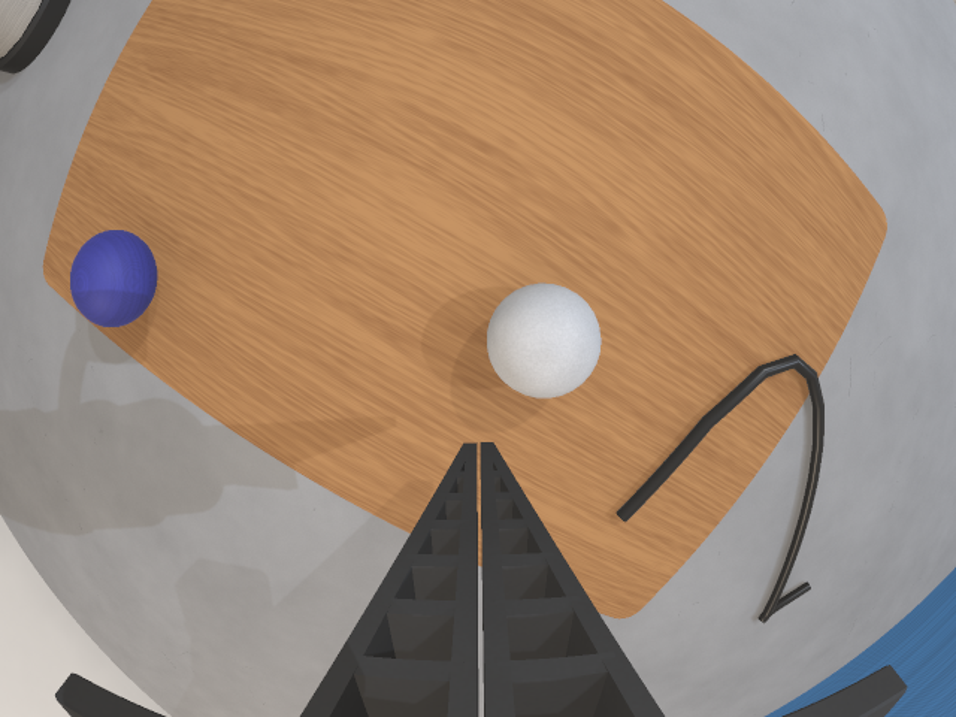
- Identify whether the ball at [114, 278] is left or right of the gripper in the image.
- left
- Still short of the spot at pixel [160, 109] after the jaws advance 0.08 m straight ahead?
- no
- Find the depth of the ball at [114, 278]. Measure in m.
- 0.131 m
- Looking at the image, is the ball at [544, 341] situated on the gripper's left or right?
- right
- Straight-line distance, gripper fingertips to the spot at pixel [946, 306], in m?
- 0.304 m
